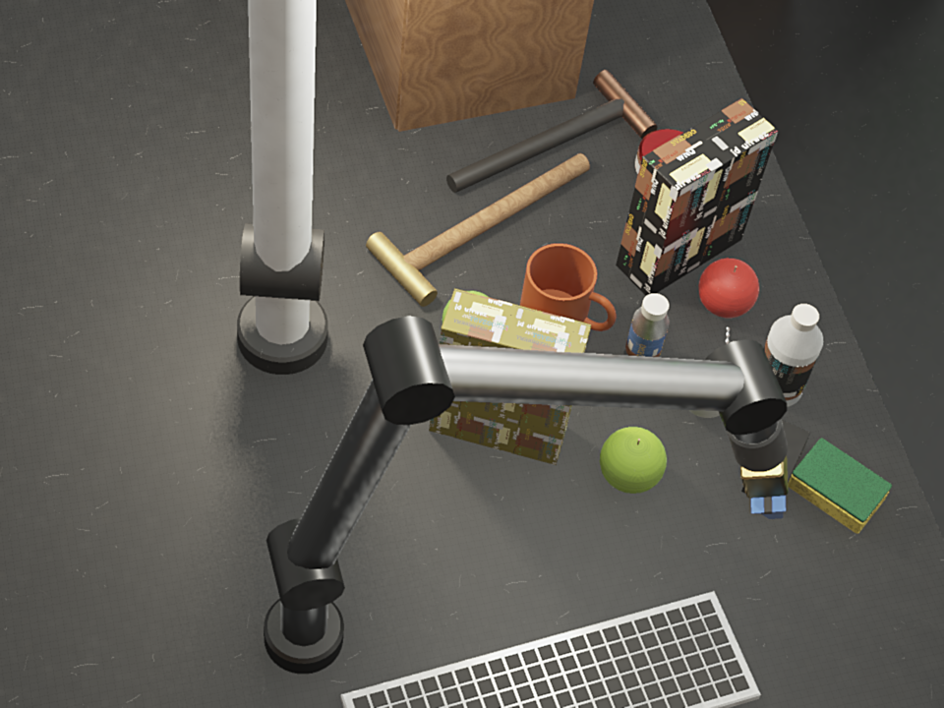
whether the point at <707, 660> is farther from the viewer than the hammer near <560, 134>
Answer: no
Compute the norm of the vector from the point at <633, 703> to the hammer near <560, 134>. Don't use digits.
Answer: seventy-nine centimetres
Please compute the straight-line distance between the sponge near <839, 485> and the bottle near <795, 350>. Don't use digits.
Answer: sixteen centimetres
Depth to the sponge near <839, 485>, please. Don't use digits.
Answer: two hundred fourteen centimetres
